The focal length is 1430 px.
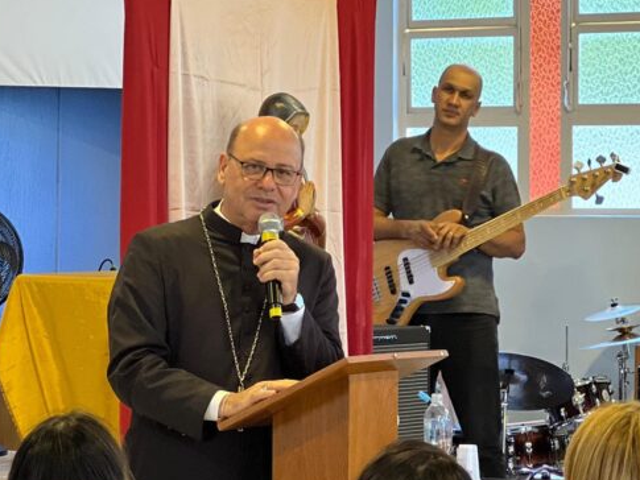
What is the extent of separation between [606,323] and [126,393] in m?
6.64

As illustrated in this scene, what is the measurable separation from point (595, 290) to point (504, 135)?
120 cm

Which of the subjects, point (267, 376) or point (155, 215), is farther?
point (155, 215)

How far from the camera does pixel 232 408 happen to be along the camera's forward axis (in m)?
2.84

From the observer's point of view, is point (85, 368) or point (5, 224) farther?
point (5, 224)

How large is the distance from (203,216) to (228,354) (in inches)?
13.1

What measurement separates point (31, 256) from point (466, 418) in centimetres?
454

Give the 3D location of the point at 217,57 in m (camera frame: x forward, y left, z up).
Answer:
(4.08, 0.29, 0.52)

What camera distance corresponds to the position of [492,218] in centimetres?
588

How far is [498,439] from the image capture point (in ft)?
18.4

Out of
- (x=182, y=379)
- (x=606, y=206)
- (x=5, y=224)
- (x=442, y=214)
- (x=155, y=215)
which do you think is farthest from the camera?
(x=606, y=206)

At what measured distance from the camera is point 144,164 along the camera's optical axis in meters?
3.88

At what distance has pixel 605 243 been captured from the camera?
30.4 ft

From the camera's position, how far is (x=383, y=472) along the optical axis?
199cm

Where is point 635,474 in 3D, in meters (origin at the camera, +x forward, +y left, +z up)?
(2.17, -0.47, -0.35)

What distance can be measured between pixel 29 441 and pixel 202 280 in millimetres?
828

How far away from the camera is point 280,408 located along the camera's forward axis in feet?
9.17

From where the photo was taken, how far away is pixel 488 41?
9.61 meters

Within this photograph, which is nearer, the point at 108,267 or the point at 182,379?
the point at 182,379

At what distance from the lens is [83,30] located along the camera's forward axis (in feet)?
29.7

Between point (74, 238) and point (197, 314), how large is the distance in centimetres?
662

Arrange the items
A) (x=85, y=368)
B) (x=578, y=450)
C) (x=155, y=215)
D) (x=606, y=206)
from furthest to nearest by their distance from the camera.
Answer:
(x=606, y=206) → (x=85, y=368) → (x=155, y=215) → (x=578, y=450)

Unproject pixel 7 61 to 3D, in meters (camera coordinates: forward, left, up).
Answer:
(8.89, 1.95, 1.12)
